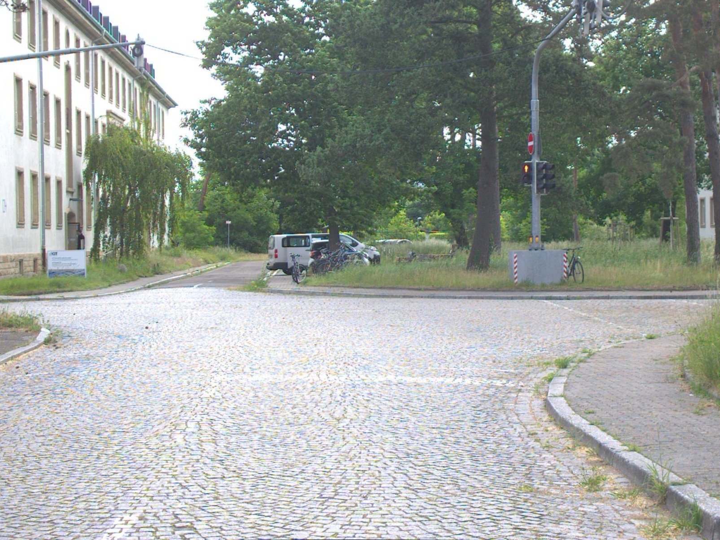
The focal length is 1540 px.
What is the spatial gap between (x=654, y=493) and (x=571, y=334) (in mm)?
15000

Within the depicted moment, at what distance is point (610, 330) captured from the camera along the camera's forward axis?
25.2 m

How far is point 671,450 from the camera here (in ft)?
34.5

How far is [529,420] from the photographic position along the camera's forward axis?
13283 mm

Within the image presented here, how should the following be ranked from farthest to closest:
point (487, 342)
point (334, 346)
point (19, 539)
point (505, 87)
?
1. point (505, 87)
2. point (487, 342)
3. point (334, 346)
4. point (19, 539)

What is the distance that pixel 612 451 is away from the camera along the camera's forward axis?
10864 millimetres

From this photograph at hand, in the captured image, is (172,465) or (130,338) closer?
(172,465)

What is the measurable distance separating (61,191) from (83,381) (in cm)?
4873

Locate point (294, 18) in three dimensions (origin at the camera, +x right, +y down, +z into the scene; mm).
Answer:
(-2602, -9864, 60763)

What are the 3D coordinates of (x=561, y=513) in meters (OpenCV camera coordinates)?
(1.14, 1.36, 8.71)

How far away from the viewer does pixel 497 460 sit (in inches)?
423

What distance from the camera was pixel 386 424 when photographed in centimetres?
1269

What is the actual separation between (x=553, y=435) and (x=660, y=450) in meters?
1.81

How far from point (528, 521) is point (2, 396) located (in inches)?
333

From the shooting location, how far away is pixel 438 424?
12841 mm

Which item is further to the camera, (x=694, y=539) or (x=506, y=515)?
(x=506, y=515)

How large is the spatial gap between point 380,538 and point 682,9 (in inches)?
1297

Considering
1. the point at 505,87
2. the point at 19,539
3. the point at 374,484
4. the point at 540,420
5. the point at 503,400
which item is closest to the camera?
the point at 19,539

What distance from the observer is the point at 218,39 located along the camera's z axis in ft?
205

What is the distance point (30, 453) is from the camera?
11.0 m

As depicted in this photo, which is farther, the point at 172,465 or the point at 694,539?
the point at 172,465

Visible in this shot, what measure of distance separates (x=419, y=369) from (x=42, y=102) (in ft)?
146

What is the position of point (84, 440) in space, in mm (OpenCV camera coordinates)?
(-2087, 1281, 11651)
